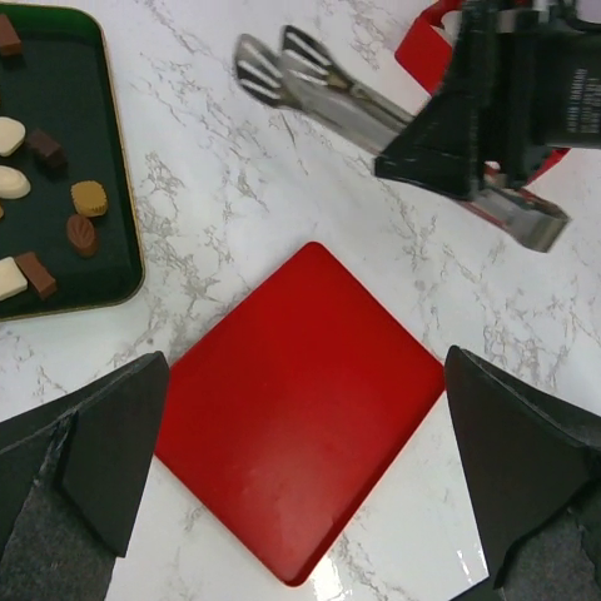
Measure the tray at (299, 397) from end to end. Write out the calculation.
Actual size ≈ 24.4 cm
Edge pixels: (206, 505), (392, 319)
Apparent size = √((392 − 206)² + (505 − 319)²) = 263 px
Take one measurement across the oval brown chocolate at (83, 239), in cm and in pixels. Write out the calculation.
Actual size ≈ 3.6 cm
Edge pixels: (74, 216), (90, 255)
Apparent size = √((90 − 74)² + (255 − 216)²) = 42 px
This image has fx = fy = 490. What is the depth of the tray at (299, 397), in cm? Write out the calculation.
Distance = focal length × actual size / apparent size = 490 × 24.4 / 263 = 45.5 cm
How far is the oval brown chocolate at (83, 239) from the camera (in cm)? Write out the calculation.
Distance = focal length × actual size / apparent size = 490 × 3.6 / 42 = 42.0 cm
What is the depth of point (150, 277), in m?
0.440
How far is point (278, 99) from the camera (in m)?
0.366
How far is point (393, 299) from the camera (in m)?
0.513
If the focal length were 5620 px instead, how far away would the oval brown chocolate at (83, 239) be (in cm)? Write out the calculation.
Distance = focal length × actual size / apparent size = 5620 × 3.6 / 42 = 481.7 cm
